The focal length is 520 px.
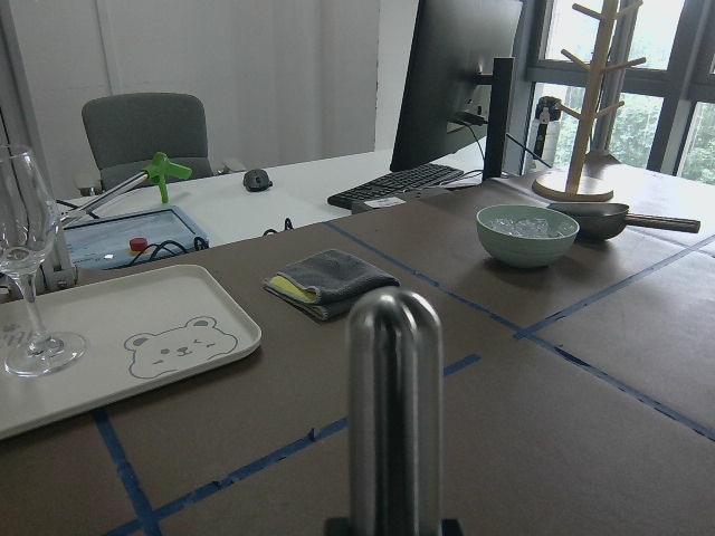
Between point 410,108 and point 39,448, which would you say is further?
point 410,108

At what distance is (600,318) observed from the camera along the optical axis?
1.929 ft

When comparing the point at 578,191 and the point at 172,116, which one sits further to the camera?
the point at 172,116

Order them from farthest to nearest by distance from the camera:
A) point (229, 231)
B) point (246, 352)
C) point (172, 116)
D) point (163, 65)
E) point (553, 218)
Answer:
point (163, 65), point (172, 116), point (229, 231), point (553, 218), point (246, 352)

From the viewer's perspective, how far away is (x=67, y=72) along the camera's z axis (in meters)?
2.229

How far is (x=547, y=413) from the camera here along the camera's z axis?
443 millimetres

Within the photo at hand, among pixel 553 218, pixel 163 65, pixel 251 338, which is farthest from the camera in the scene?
pixel 163 65

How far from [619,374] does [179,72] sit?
2513mm

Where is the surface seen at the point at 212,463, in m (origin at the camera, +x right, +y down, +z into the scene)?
(-0.108, 0.143, 0.386)

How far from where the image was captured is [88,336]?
531 millimetres

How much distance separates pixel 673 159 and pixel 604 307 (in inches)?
90.89

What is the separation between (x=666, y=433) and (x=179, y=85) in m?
2.583

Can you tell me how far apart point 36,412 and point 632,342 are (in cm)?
56.9

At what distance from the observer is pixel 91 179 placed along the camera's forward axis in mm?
2013

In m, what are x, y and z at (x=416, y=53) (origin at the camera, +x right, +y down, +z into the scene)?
(0.101, -0.378, 0.899)

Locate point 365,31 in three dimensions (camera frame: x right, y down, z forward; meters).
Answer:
(0.035, -1.058, 2.295)

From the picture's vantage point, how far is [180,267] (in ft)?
2.163

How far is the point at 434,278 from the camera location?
0.673 meters

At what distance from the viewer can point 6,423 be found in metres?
0.416

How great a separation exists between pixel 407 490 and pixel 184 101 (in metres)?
2.228

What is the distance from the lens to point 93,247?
930 mm

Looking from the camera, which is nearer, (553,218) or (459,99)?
(553,218)

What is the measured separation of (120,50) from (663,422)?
2543 millimetres
